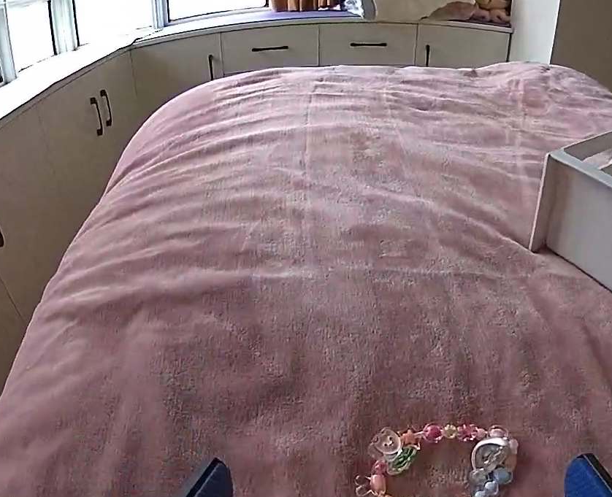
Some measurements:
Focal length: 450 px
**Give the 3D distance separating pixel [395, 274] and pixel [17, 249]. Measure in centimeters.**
89.1 cm

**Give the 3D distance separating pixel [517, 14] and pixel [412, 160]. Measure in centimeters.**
140.4 cm

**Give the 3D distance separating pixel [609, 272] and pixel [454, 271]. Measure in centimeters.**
13.2 cm

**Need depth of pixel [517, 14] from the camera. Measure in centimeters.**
140.8 cm

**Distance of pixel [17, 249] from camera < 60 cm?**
No

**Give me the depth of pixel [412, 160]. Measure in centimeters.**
46.6 cm

